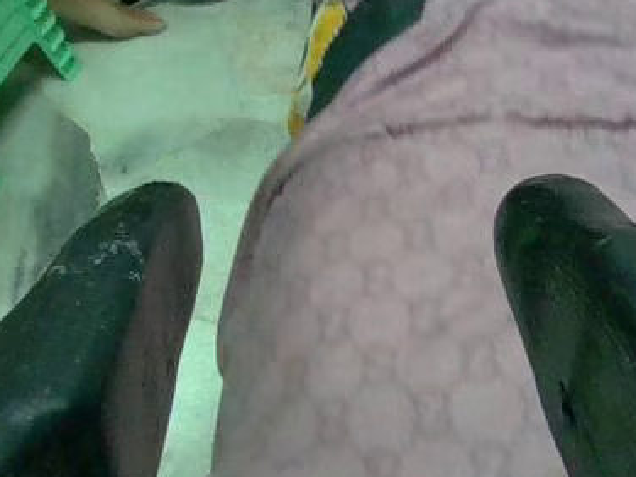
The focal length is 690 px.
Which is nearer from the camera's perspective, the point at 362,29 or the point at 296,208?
the point at 296,208

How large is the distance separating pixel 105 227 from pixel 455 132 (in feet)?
0.802

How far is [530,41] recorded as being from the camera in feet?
1.111

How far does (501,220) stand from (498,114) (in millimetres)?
214

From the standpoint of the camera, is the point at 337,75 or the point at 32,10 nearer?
the point at 337,75

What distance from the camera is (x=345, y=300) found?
0.871ft

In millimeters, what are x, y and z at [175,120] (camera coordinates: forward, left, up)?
(974, 206, 170)

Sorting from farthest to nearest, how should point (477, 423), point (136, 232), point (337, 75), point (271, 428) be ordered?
1. point (337, 75)
2. point (271, 428)
3. point (477, 423)
4. point (136, 232)

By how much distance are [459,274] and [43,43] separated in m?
0.926

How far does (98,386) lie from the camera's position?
0.201 feet

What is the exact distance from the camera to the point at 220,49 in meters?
1.052

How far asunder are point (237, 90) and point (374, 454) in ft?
2.721

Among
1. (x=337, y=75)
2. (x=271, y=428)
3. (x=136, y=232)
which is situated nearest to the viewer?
(x=136, y=232)

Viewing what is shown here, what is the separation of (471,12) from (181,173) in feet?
2.044

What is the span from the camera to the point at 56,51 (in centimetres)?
102.6

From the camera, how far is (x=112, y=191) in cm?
91.5

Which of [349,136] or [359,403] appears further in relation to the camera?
[349,136]

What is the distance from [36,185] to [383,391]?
32.51 inches

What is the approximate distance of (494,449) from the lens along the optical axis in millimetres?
218

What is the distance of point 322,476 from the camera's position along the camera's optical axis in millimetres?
234

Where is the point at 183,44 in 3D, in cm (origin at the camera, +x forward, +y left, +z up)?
(107.3, 21.6, 31.1)

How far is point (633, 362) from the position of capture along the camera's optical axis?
0.216 feet

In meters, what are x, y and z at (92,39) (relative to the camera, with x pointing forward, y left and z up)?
(1.114, 0.377, 0.332)
